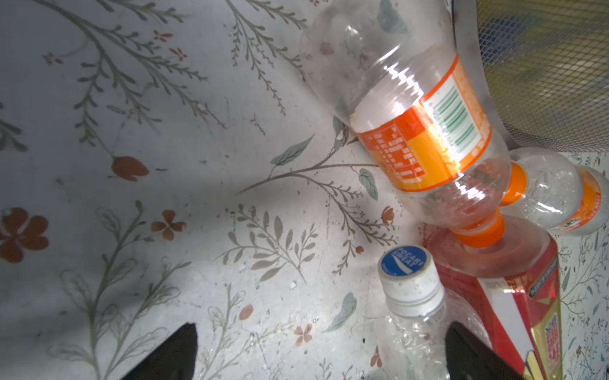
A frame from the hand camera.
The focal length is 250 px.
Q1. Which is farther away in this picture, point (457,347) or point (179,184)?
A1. Point (179,184)

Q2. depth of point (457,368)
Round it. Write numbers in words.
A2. Eight centimetres

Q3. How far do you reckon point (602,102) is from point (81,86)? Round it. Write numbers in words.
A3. Twenty-seven centimetres

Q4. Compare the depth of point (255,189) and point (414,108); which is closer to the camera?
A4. Point (414,108)

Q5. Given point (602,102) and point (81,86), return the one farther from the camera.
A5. Point (602,102)

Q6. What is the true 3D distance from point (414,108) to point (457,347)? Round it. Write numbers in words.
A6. Eight centimetres

